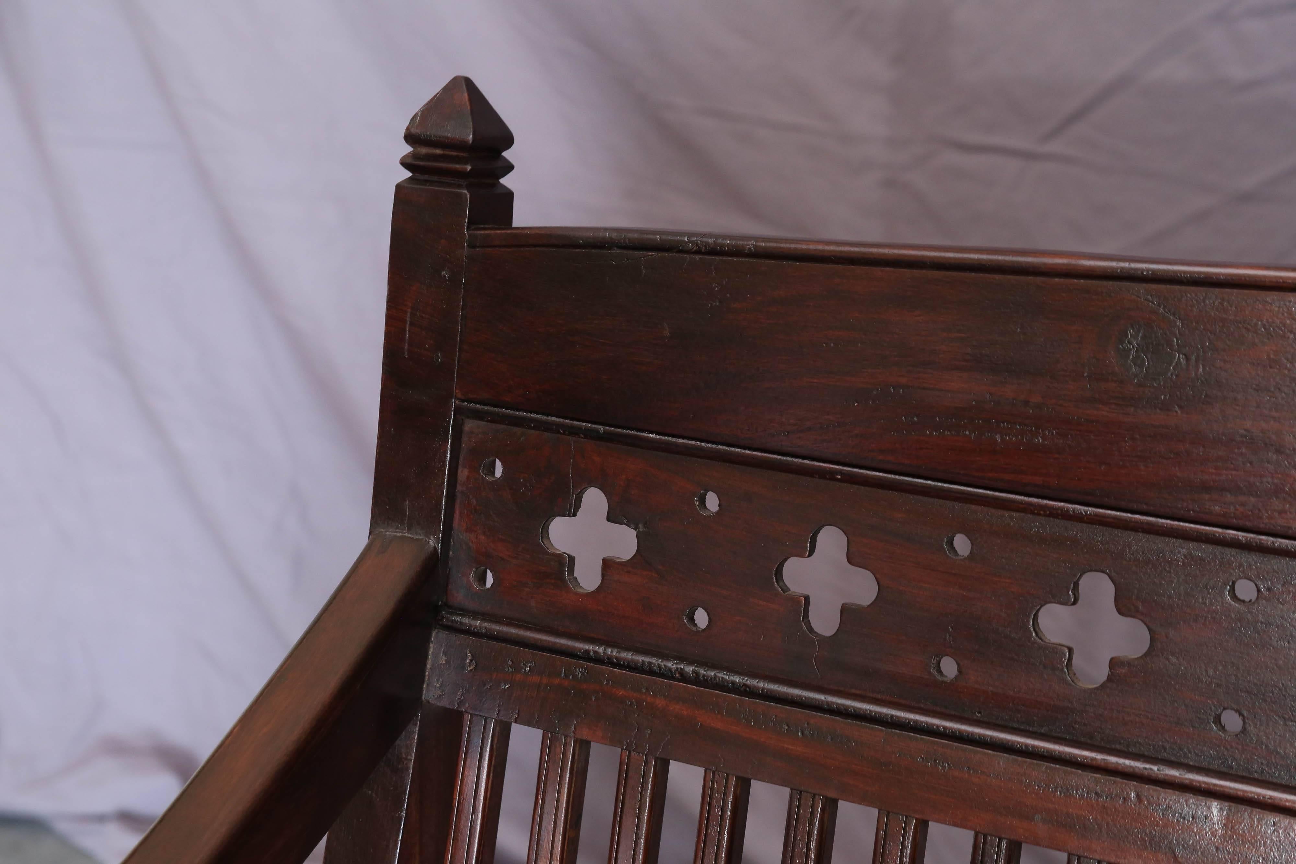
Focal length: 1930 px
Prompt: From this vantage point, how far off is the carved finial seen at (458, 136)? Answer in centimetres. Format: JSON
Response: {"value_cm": 109.2}

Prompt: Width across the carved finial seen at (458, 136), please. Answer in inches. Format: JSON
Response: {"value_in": 2.5}

